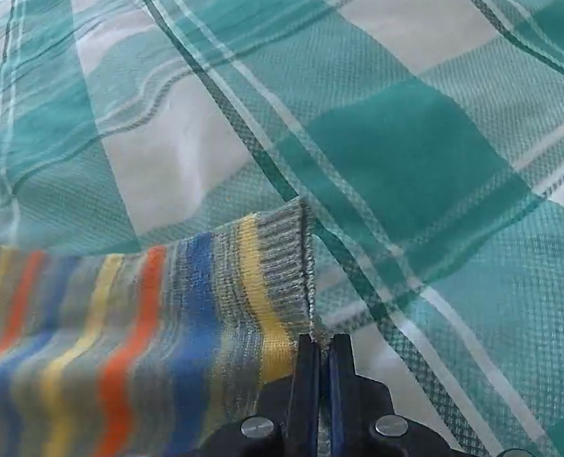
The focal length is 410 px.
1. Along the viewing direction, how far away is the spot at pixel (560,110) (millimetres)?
173 mm.
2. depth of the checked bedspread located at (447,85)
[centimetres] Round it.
20 cm.
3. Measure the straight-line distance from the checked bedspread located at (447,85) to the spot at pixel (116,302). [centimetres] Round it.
20 cm.
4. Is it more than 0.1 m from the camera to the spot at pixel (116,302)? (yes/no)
Yes.
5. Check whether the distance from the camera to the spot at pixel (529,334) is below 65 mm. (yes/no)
No.
